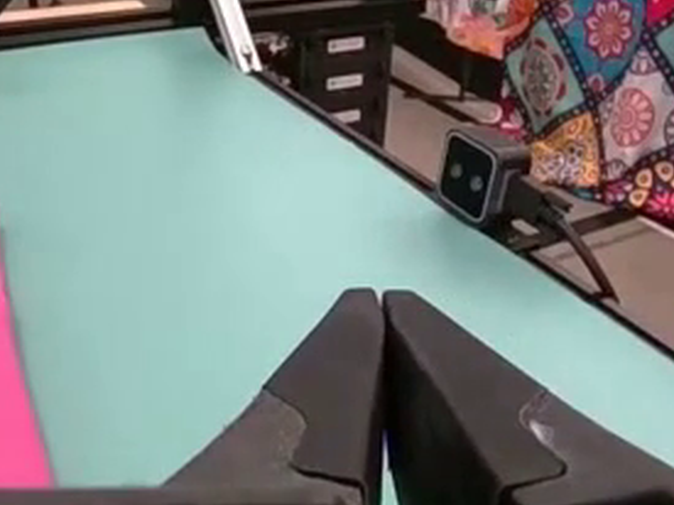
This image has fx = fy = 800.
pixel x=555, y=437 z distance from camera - 6.8 cm
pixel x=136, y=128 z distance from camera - 57.9 cm
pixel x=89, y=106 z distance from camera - 60.7 cm
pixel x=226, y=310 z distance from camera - 41.3 cm
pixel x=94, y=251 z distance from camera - 44.4 cm
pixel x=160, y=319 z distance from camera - 40.1 cm
